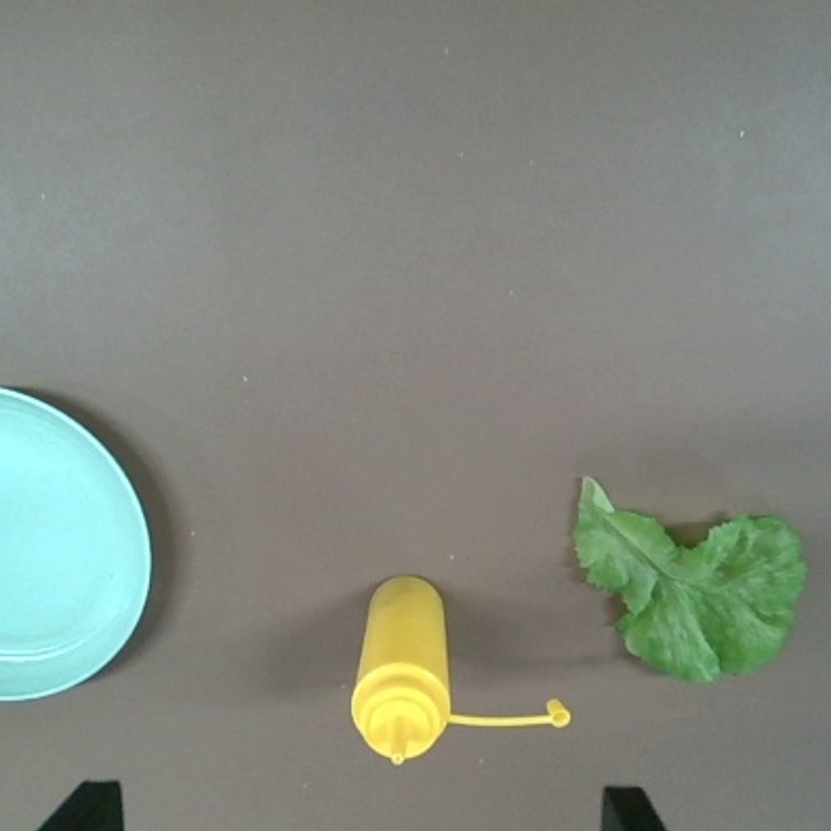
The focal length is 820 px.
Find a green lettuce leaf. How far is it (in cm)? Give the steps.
Position in the image: (705, 619)
Opposite edges: (584, 567), (792, 612)
Span in the image = √((792 - 584)² + (612 - 567)²) = 213 px
Real span ≈ 14.0 cm
Depth = focal length · real span / span in the image = 820 · 14.0 / 213 = 53.9 cm
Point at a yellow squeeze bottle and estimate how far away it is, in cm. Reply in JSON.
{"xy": [402, 695], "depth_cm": 37.9}
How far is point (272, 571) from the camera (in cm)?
51.6
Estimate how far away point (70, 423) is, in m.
0.47
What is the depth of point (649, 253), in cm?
47.1
